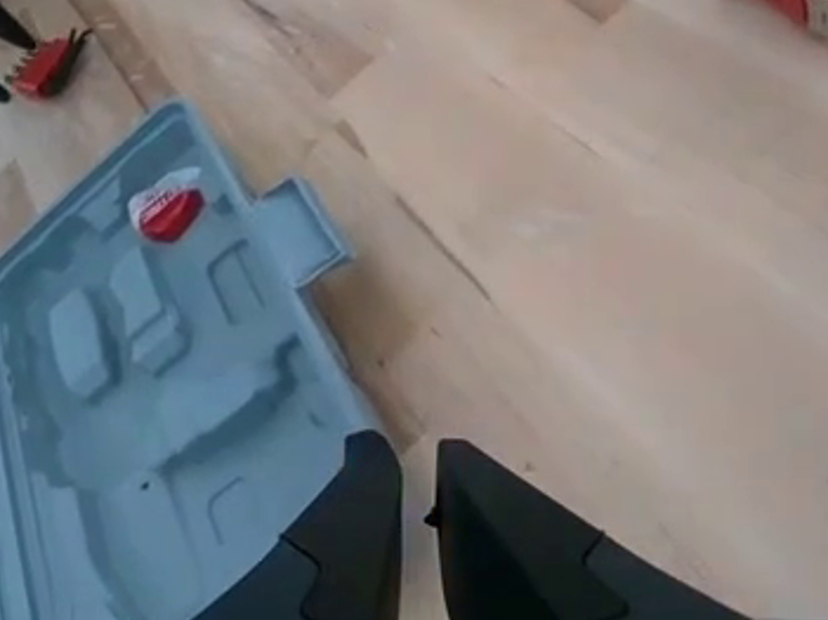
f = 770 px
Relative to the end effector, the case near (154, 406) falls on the left.
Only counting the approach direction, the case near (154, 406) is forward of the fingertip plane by 135 millimetres.
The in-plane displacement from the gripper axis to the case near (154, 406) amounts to 76 millimetres to the left and 53 millimetres down.
